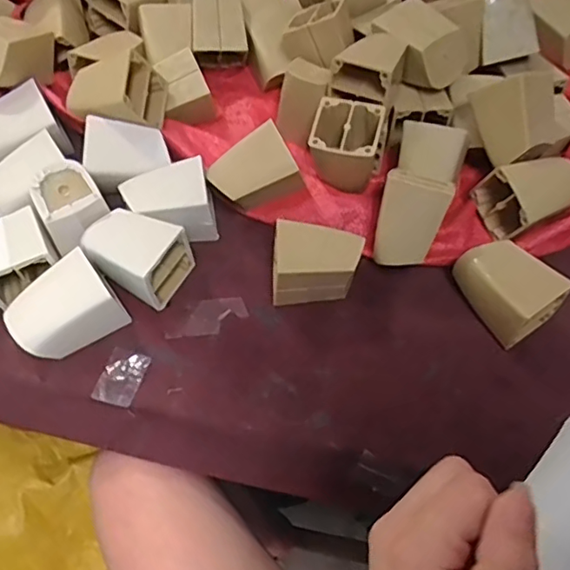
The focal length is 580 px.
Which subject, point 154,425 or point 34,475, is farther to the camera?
point 34,475

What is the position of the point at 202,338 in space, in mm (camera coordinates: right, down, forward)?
(-69, 45, 488)

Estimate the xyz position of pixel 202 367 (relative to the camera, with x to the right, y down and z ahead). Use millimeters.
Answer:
(-67, 68, 474)

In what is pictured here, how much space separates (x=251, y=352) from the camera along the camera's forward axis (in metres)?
0.481

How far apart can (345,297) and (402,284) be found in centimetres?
5.4

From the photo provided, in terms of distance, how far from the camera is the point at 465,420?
1.498 ft

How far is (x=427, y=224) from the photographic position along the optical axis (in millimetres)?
470

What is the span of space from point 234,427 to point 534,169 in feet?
1.096

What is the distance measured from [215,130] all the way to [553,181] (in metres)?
0.321

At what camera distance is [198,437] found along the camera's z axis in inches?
18.22

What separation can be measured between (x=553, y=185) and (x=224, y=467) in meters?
0.375

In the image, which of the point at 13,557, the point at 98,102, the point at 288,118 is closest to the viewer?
the point at 98,102

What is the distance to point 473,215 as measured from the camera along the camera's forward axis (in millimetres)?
540

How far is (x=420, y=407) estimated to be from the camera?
46.5cm

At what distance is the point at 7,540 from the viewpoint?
92.7 centimetres

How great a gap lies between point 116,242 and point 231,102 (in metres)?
0.221

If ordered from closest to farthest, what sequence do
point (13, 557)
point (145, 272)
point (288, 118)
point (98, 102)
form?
point (145, 272) → point (98, 102) → point (288, 118) → point (13, 557)

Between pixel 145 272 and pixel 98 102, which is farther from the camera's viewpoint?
pixel 98 102

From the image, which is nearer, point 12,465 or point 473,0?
point 473,0

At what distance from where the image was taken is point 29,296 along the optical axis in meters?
0.456

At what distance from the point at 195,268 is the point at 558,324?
31.5 centimetres

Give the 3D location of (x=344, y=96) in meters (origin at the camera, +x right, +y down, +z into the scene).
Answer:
(0.052, -0.165, 0.510)

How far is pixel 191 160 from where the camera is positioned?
507mm
